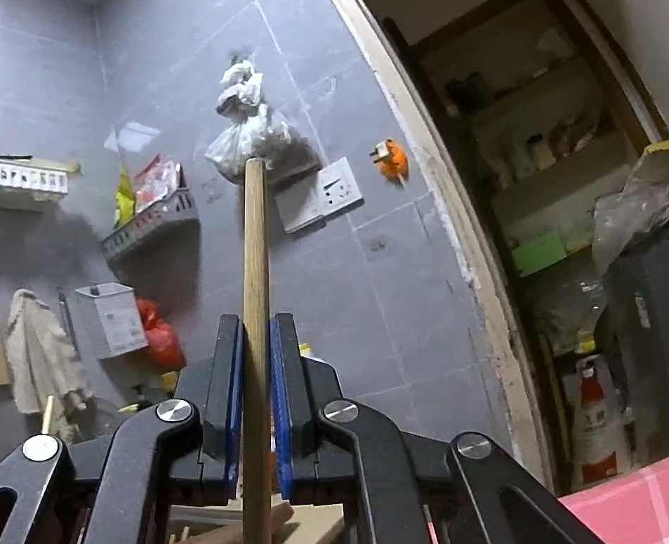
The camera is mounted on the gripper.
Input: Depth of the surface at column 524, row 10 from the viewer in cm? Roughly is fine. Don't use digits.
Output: one hundred sixty-eight centimetres
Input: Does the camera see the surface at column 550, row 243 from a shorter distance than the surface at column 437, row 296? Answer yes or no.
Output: no
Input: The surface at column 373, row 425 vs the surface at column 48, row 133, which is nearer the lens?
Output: the surface at column 373, row 425
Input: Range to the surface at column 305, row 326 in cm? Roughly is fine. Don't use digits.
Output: eighty-four centimetres
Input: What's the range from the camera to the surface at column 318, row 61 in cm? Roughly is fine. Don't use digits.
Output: eighty centimetres
